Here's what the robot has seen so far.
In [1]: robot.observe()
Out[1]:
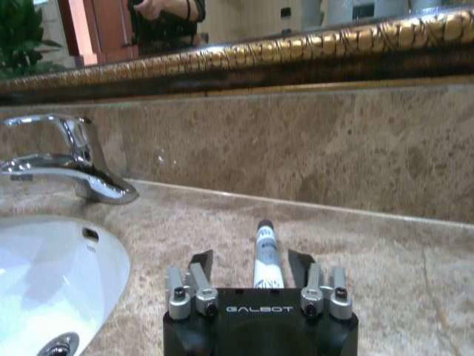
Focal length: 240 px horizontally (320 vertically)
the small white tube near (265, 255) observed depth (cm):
25
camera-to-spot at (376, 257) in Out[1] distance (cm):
27
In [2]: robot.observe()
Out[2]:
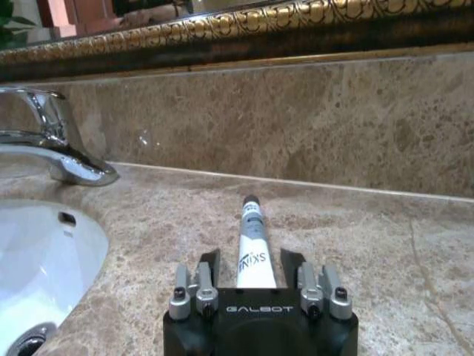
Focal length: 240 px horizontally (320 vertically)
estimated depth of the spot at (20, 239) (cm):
42
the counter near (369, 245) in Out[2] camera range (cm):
24
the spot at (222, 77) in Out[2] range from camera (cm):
37
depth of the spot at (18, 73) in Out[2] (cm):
55
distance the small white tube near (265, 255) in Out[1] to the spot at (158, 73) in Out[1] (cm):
31
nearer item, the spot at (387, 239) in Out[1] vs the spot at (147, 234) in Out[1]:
spot at (387, 239) in Out[1]
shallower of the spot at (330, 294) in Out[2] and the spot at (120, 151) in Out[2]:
spot at (330, 294) in Out[2]
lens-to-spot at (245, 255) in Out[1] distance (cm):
29
